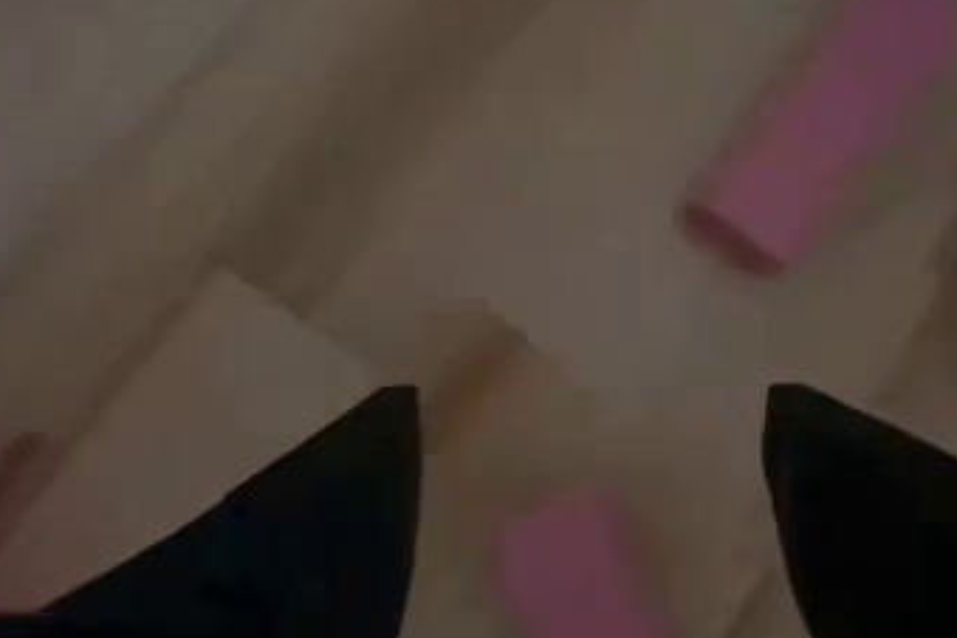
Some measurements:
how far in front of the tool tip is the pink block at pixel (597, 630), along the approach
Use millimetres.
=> About 62 millimetres.
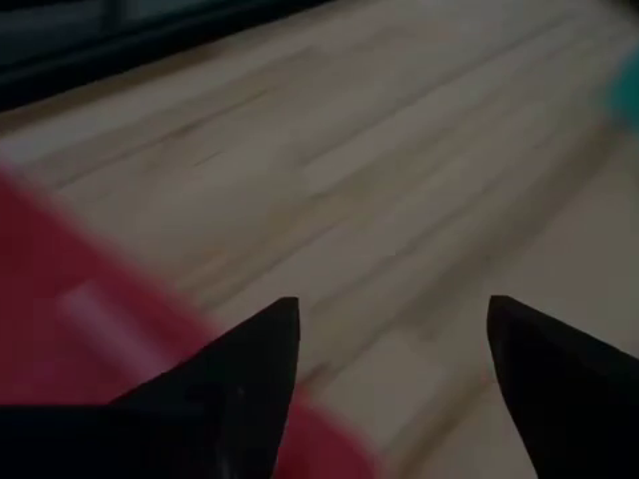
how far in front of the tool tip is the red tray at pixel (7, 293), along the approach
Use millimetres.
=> About 97 millimetres.
